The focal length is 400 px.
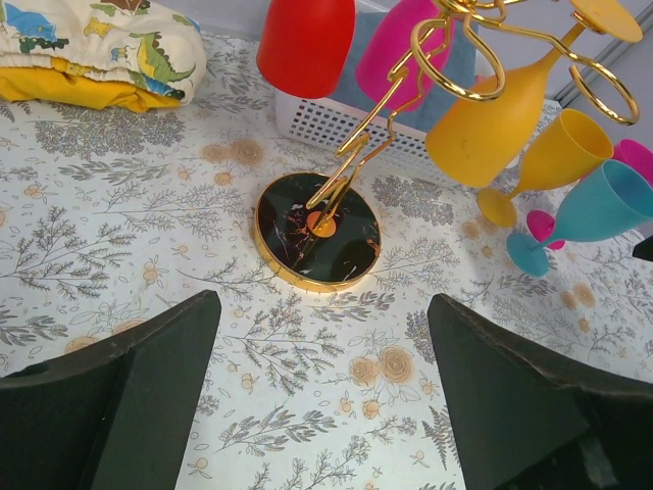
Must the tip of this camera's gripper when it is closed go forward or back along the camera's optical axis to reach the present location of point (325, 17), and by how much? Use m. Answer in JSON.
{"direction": "forward", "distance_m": 0.164}

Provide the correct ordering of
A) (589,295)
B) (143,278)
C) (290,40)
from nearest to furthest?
(290,40), (143,278), (589,295)

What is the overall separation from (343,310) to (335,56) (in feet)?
0.835

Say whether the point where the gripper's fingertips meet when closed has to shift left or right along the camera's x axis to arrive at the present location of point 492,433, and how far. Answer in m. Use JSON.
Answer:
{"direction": "right", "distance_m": 0.042}

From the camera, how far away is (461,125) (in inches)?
14.24

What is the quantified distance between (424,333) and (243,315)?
0.210 meters

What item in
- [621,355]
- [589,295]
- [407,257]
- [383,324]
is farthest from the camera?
[589,295]

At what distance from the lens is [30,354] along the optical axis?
320 mm

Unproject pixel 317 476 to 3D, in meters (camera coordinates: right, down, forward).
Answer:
(-0.010, 0.201, 0.350)

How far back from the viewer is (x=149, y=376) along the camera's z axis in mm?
93

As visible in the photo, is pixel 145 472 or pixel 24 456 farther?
pixel 145 472

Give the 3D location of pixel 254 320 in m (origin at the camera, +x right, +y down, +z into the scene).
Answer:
(-0.075, 0.070, 0.400)

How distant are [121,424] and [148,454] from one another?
18 mm

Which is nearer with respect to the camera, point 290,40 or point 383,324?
point 290,40

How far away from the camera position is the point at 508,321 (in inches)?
20.39

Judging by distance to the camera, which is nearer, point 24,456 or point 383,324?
point 24,456

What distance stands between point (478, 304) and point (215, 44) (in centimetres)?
52.7

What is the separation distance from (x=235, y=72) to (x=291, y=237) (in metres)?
0.290

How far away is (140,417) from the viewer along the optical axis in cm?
8.9

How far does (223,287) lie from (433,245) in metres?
0.284

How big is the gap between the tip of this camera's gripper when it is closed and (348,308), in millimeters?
299

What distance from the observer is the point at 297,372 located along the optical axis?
390mm

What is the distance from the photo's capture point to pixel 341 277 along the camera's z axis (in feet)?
1.431

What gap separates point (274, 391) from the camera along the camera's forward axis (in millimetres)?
373

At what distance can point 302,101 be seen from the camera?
0.454 m

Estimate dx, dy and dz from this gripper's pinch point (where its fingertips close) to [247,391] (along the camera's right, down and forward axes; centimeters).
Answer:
(-7.1, 11.1, 21.5)

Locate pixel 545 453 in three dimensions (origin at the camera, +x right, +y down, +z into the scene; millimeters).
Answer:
(39, 37, 71)
